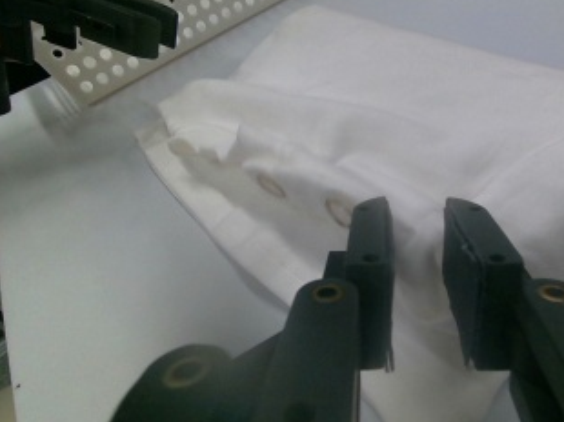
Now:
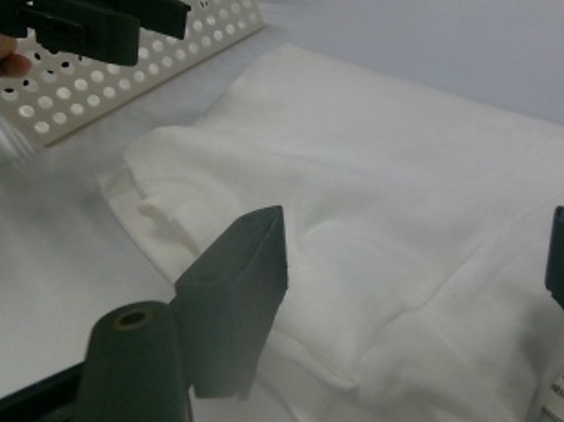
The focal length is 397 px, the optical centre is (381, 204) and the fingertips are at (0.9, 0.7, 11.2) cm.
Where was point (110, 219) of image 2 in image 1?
[147, 167]
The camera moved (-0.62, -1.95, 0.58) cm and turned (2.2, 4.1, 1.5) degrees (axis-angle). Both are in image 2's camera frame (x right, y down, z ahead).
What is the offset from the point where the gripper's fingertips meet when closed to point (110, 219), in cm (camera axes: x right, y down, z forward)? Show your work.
In image 1: (147, 167)
Lens distortion: small
Without the rotation = (147, 167) rotated by (-2.2, -4.1, -1.5) degrees = (107, 188)
Disparity in y = 188 - 219 = -31 px
Pixels from centre = 188 - 204 = -16 px
Depth = (focal length * move down - pixels from centre * move ahead) / disparity = (397 * (-1.95) - (-16) * 0.58) / (-31) = (-774.15 - (-9.28)) / (-31) = -764.87 / (-31) = 24.7 cm
Right of the camera ~ -17.1 cm
Down from the camera ~ 0.9 cm
Offset = (right, down, depth) - fingertips = (-17.1, 0.9, 24.7) - (0.9, 0.7, 11.2) = (-18.0, 0.2, 13.5) cm
Between the fingers? no
